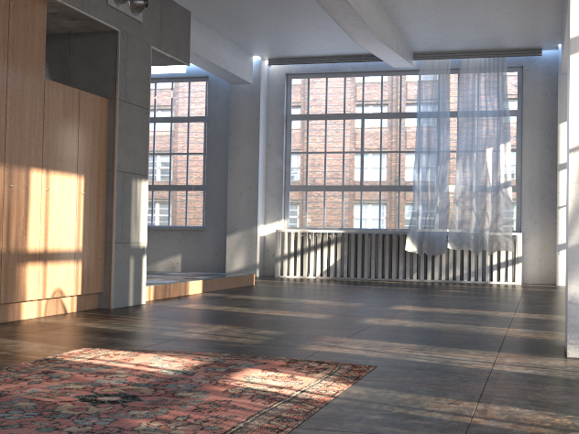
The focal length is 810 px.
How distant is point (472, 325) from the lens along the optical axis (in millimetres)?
6785

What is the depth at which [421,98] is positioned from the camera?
14.0 meters

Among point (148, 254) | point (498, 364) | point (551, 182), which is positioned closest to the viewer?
point (498, 364)

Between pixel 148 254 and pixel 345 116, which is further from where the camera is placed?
pixel 148 254

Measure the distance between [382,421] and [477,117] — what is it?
1121 cm

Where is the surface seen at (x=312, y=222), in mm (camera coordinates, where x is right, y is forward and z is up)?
(431, 14743, -91)

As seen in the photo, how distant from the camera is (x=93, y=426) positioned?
3.07m

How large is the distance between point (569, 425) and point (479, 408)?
0.42 m

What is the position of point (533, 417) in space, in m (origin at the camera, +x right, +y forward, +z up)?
(1.00, 3.25, -0.82)

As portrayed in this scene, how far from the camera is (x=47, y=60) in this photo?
8.31 meters

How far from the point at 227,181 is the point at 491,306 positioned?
7.50 meters

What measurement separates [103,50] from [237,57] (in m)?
6.04

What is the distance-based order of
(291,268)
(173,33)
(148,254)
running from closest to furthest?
(173,33) < (291,268) < (148,254)

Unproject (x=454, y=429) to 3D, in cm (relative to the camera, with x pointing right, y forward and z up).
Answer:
(63, 305, -81)

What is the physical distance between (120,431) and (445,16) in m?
9.85

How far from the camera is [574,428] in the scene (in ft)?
10.1

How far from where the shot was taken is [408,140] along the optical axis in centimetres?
1426

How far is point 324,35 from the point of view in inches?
511

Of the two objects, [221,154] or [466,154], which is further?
[221,154]

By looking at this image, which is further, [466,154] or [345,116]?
[345,116]

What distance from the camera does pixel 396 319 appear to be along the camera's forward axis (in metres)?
7.27

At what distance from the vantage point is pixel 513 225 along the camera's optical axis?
13.7 meters

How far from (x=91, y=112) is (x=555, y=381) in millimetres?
5228
